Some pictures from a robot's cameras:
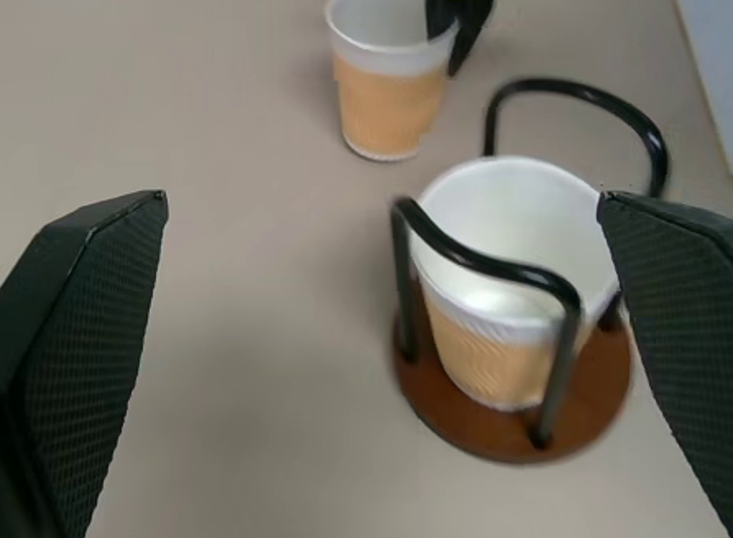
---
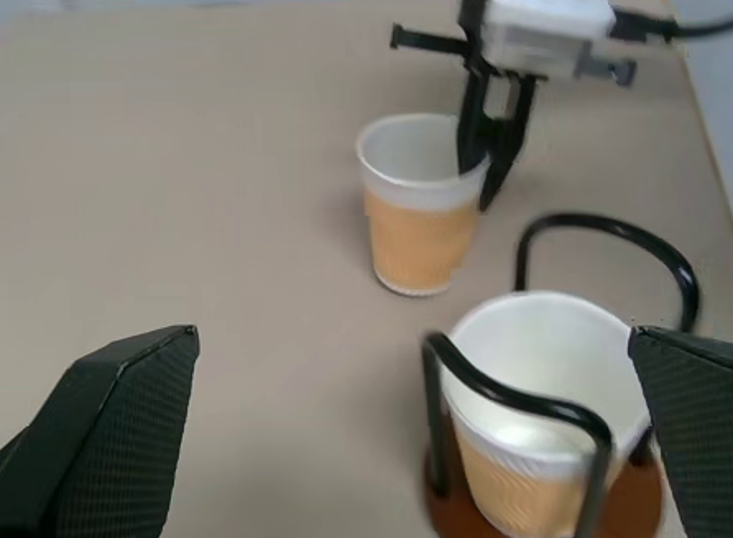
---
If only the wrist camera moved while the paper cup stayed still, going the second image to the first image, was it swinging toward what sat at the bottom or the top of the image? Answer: the bottom
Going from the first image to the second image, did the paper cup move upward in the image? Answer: no
